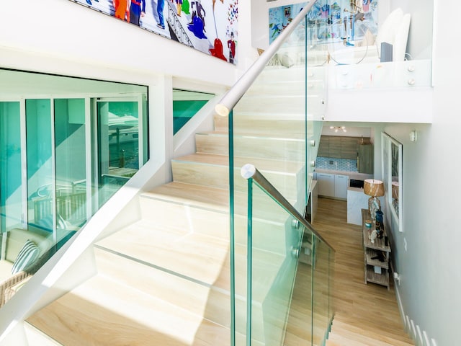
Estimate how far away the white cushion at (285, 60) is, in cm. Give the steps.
Endpoints: (283, 53), (289, 67)
Real size ~ 8.8 cm
Size in the image = sqrt((289 - 283)**2 + (67 - 53)**2) = 15 px
Focal length ~ 290 px
Depth = focal length * real size / size in the image = 290 * 8.8 / 15 = 170.1 cm
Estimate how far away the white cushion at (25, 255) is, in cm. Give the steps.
Endpoints: (32, 240), (13, 274)
Real size ~ 22.9 cm
Size in the image = sqrt((32 - 13)**2 + (274 - 240)**2) = 39 px
Depth = focal length * real size / size in the image = 290 * 22.9 / 39 = 170.3 cm
